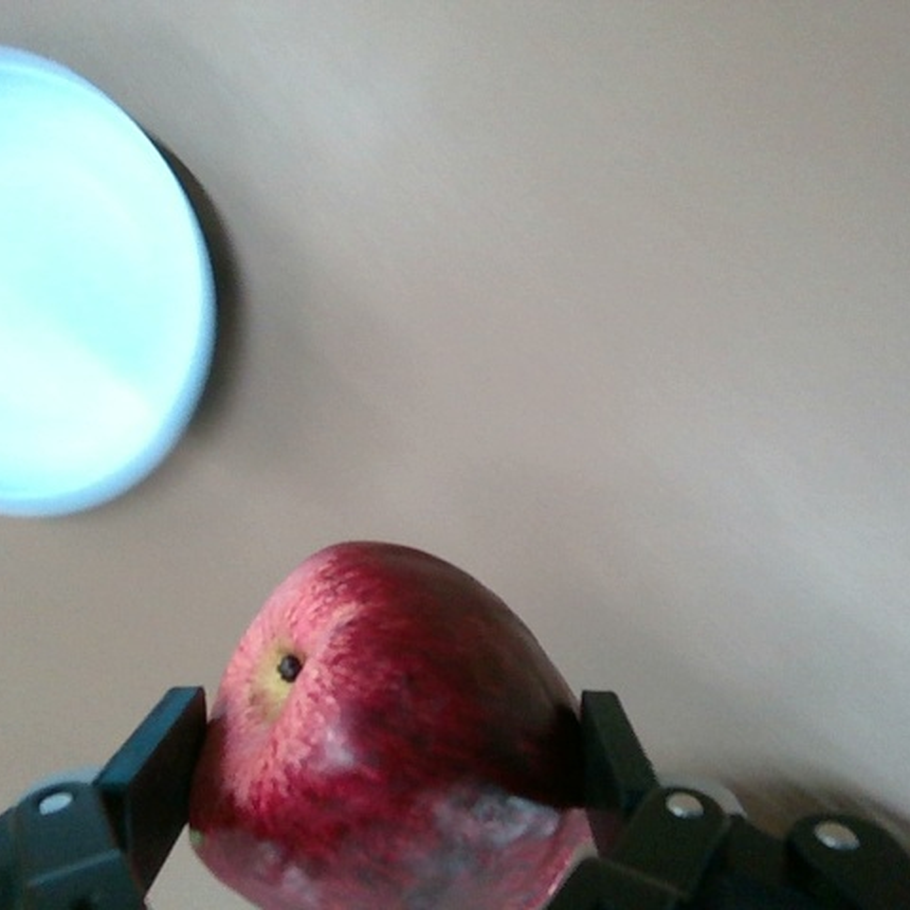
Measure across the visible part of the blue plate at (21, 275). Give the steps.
Real size ≈ 20.6 cm
Edge pixels: (19, 52), (19, 512)
Size in the image = 512 - 52 = 460 px
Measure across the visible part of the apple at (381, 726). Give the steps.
Real size ≈ 7.1 cm
Edge pixels: (209, 726), (579, 726)
Size in the image = 579 - 209 = 370 px
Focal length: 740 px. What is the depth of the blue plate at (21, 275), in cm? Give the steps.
Depth = focal length * real size / size in the image = 740 * 20.6 / 460 = 33.1 cm
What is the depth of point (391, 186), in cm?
33.0
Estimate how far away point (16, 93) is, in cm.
32.6
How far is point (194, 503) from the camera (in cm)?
36.6
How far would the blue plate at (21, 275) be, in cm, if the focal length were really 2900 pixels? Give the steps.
Depth = focal length * real size / size in the image = 2900 * 20.6 / 460 = 129.9 cm
